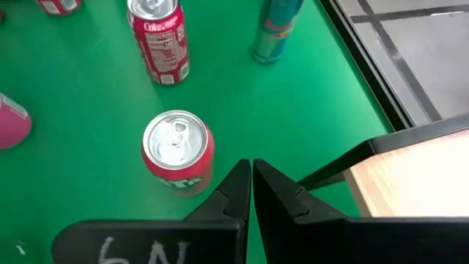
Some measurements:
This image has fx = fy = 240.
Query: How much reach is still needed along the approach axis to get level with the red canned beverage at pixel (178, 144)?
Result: Approx. 0.088 metres.
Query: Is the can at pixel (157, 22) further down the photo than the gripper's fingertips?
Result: No.
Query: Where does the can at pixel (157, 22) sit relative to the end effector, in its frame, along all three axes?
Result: That's 0.093 metres to the left, 0.075 metres up and 0.187 metres forward.
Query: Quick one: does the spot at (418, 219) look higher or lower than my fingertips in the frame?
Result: In the frame, the spot at (418, 219) appears lower than the fingertips.
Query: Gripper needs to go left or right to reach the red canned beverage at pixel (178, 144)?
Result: Confirmed: left.
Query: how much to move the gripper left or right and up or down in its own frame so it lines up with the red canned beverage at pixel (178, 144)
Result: The sideways and vertical offset from the gripper's axis to the red canned beverage at pixel (178, 144) is 0.056 metres to the left and 0.026 metres down.
